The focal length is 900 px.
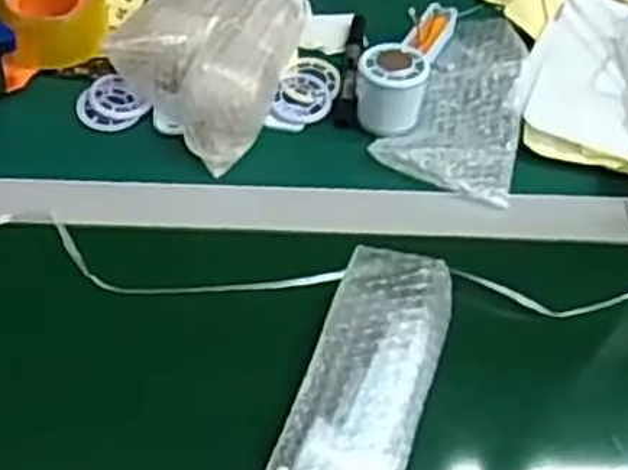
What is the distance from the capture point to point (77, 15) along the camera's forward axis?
0.796 metres

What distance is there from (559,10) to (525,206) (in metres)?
0.217

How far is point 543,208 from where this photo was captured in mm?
762

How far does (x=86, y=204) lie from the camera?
0.697 meters

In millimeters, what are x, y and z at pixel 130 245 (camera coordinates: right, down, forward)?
(-148, 8, 713)

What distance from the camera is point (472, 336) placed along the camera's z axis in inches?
36.76

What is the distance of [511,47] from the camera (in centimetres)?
82.8

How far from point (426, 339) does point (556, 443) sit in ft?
1.351

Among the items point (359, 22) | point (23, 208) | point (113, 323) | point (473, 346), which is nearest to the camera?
point (23, 208)

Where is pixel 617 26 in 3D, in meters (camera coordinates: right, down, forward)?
(0.271, -0.188, 0.850)

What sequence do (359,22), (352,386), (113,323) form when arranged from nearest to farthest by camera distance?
(352,386) < (113,323) < (359,22)

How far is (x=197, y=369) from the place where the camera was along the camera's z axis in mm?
792

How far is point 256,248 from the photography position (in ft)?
2.425

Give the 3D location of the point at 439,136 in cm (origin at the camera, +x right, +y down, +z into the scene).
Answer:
(10.3, -8.3, 77.3)

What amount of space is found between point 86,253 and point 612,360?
0.519 meters

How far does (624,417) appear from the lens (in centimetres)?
91.9

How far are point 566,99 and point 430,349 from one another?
1.000ft

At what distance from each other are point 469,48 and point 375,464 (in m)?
0.433

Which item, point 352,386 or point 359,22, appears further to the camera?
point 359,22

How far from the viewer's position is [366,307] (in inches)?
24.34

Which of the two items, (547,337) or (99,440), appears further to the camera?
(547,337)

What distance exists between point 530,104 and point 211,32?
28.1 centimetres
